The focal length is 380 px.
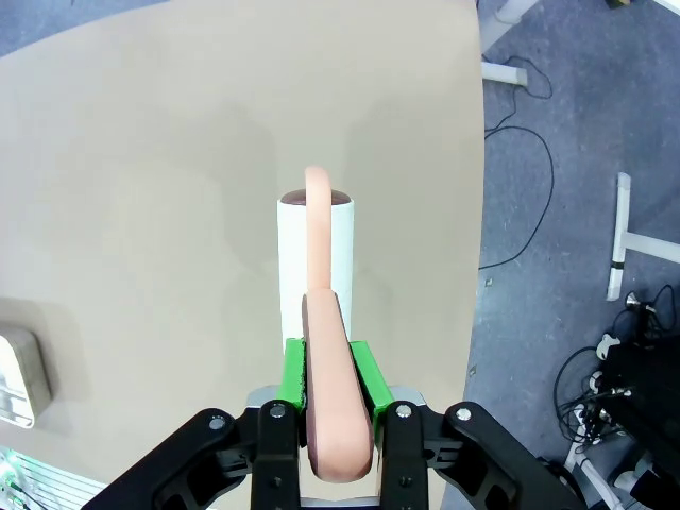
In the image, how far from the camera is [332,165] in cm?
33.6

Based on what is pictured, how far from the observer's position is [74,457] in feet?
1.32

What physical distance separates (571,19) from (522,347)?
1.27 meters

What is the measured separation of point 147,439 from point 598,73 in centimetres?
167.5

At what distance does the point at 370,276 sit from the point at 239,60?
0.24 metres

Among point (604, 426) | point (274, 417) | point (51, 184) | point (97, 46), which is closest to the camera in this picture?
point (274, 417)

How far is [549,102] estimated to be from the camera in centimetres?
113.0

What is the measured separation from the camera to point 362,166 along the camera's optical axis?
336 millimetres

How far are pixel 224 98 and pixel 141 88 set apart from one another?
0.09 metres

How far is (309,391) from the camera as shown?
0.13 m

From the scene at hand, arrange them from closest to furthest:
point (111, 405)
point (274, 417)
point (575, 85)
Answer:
point (274, 417)
point (111, 405)
point (575, 85)

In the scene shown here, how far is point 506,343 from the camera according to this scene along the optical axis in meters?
1.29

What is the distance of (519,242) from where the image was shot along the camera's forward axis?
4.016 feet

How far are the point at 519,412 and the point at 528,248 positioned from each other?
66.4 centimetres

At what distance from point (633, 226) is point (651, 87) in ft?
2.00

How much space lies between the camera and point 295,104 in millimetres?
326

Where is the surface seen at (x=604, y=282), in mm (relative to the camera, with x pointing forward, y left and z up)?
(1248, -1013, -79)

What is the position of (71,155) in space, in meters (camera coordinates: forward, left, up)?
(0.332, 0.290, 0.114)

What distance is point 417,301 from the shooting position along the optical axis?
35.8 cm

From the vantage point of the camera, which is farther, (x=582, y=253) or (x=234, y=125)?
(x=582, y=253)

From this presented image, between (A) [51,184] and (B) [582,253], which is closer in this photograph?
(A) [51,184]

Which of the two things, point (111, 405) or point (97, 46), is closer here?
point (97, 46)

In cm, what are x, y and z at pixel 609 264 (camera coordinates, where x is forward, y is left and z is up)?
(123.6, -103.0, -1.0)
